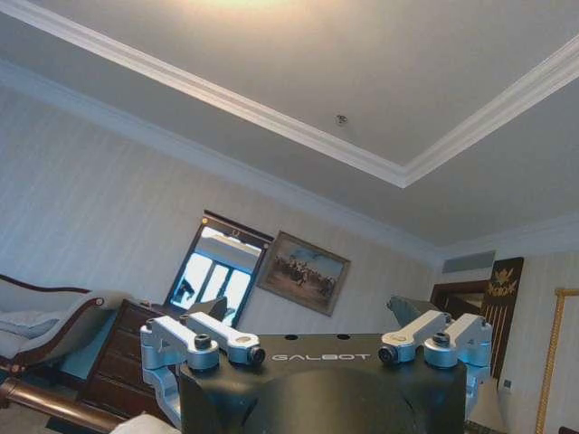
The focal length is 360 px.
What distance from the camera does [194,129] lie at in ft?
11.19

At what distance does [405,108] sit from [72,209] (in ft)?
10.09

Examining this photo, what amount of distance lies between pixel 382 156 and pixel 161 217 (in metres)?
2.16

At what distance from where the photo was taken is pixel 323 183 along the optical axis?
3.51 metres

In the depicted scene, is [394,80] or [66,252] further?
[66,252]

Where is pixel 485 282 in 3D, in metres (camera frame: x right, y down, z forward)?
(1.701, 0.524, 3.093)

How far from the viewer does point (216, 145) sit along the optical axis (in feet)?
11.66

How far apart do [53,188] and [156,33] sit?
187.3 cm

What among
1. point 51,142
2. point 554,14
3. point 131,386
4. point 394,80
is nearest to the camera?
point 554,14

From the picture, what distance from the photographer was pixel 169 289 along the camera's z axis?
338.6 cm

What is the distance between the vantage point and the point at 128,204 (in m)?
3.48

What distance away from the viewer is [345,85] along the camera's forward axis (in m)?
2.30

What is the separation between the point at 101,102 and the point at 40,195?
108.1 cm

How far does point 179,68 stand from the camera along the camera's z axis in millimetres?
2781

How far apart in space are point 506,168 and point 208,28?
2.12 metres

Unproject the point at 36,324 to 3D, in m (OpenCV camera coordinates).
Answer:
(-1.822, 0.730, 2.542)

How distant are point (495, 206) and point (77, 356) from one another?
3660 mm

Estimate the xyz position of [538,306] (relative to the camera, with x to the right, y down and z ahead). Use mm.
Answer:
(1715, 577, 2442)

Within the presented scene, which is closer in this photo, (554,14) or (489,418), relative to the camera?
(554,14)

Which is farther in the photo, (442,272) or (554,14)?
(442,272)

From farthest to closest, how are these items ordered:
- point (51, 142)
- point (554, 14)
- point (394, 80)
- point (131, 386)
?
point (51, 142) > point (131, 386) > point (394, 80) > point (554, 14)

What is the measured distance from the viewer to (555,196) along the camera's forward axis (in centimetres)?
237.5

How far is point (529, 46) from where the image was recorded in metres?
1.62
